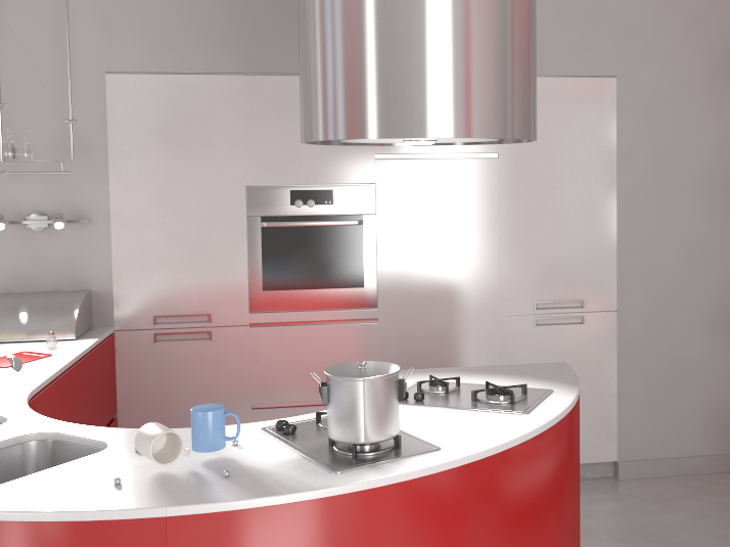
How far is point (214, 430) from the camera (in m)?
2.192
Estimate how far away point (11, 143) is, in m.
3.652
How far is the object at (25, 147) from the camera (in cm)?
377.0
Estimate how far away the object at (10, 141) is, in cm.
359.0
